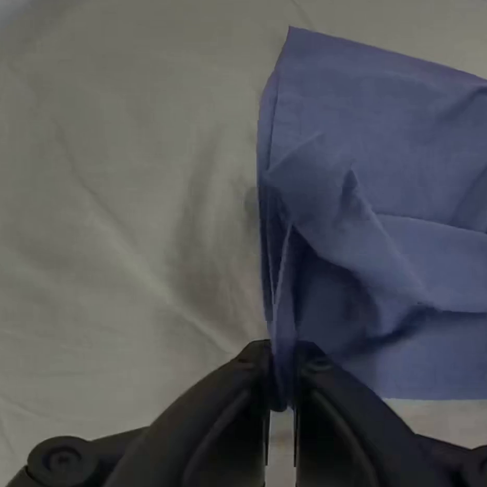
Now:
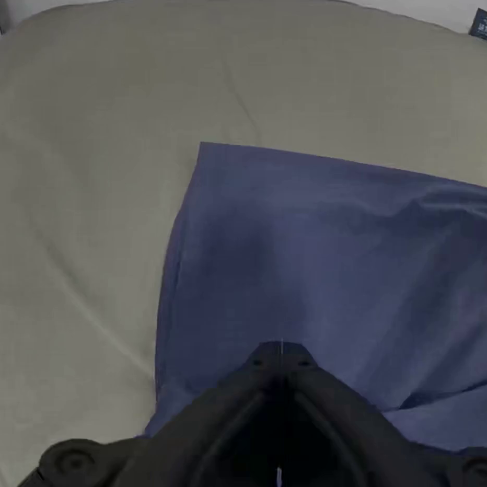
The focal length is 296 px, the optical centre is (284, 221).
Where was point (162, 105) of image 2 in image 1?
[230, 45]
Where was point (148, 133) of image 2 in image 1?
[216, 70]
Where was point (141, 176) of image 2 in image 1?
[210, 114]
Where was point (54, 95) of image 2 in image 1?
[101, 35]
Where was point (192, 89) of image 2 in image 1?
[262, 32]
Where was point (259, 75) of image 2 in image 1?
[334, 25]
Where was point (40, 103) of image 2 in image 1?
[86, 43]
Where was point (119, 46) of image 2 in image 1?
out of view
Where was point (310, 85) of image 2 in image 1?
[389, 41]
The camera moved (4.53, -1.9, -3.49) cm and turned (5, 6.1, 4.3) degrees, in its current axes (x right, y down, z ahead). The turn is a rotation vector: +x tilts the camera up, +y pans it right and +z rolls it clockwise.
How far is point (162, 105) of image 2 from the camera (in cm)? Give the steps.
Match in image 1: (230, 45)
Lens distortion: too large to triangulate
Depth by eye ≈ 31.9 cm
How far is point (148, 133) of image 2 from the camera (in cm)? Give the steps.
Match in image 1: (216, 70)
Lens distortion: too large to triangulate
Depth by eye ≈ 28.9 cm
